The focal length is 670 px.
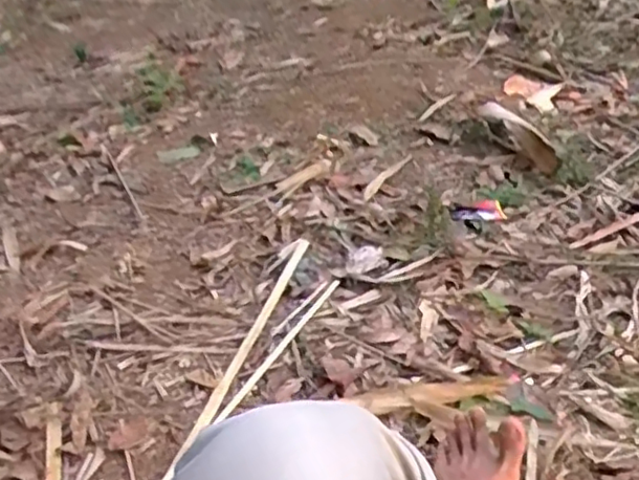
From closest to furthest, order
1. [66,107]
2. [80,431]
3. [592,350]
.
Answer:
[80,431] → [592,350] → [66,107]

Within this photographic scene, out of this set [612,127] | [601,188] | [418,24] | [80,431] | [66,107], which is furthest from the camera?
[418,24]

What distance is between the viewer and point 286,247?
1.232m

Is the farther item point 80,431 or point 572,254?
point 572,254

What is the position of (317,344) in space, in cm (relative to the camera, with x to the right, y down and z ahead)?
(-0.2, 15.5, 100.0)

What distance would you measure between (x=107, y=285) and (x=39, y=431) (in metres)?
0.341

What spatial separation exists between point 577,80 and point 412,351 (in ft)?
3.712

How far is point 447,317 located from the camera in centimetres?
105.3

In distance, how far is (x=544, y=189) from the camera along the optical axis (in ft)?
4.405

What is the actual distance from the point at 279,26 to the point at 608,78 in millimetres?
1051

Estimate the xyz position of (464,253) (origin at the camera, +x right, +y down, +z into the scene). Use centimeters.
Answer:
(25.6, 2.3, 118.5)

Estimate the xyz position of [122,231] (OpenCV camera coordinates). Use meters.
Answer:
(-0.390, -0.018, 1.326)

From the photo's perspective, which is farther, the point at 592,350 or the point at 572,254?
the point at 572,254

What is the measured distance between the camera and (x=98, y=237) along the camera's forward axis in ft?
4.283

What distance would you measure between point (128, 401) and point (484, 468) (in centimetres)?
46.9

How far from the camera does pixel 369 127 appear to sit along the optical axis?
1604 mm

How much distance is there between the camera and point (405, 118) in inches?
63.02

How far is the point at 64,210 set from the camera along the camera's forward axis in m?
1.435

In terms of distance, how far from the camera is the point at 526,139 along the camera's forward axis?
4.765ft

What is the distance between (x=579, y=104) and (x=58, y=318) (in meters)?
1.310

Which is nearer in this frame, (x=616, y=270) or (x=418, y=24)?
(x=616, y=270)

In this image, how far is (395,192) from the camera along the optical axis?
1.378 meters

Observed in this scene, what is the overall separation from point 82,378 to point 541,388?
2.081 ft
